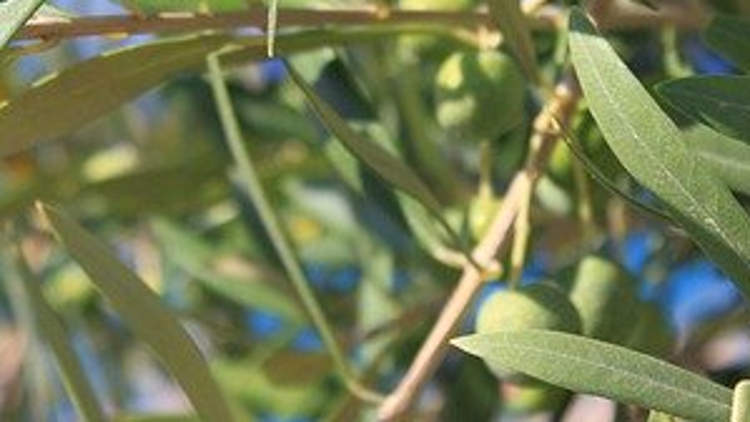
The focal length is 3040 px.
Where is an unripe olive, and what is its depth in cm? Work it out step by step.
Position in the image: (528, 310)
Opposite edges: (475, 315), (578, 310)
Size in the image = sqrt((578 - 475)**2 + (315 - 310)**2) = 103 px
Physical size ~ 1.7 cm
Distance = focal length * physical size / size in the image = 3040 * 1.7 / 103 = 50.2 cm
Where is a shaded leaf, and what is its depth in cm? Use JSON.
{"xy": [693, 194], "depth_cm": 43.4}
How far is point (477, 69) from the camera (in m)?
0.541
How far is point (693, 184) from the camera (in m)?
0.433
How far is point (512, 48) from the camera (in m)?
0.531
